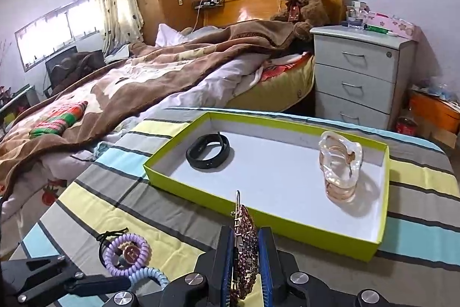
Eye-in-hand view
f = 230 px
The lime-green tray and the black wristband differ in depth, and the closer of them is the lime-green tray.
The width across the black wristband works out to 6 cm.
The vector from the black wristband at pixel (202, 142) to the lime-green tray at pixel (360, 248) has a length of 25 cm.
